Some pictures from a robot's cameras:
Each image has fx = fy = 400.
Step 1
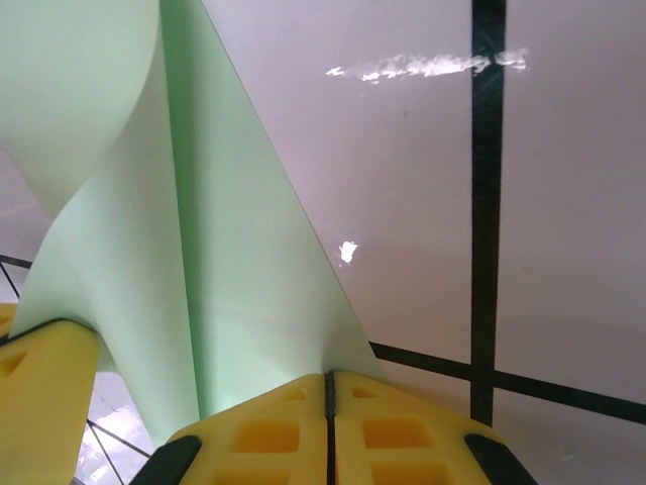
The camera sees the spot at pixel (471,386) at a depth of seven centimetres.
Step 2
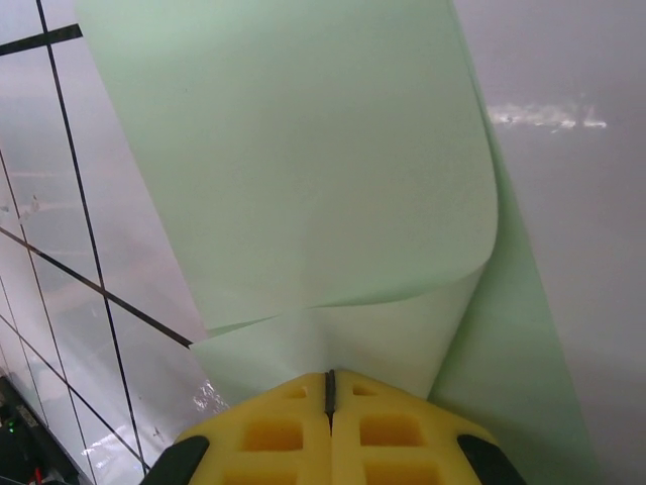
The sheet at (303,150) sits eight centimetres from the camera.
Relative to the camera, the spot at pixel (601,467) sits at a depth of six centimetres.
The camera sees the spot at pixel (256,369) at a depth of eleven centimetres.
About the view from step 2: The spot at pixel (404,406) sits seven centimetres from the camera.
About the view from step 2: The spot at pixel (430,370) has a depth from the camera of eight centimetres.
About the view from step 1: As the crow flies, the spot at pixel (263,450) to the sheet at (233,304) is four centimetres.
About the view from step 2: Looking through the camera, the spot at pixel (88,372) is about twenty-three centimetres away.
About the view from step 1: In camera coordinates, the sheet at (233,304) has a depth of ten centimetres.
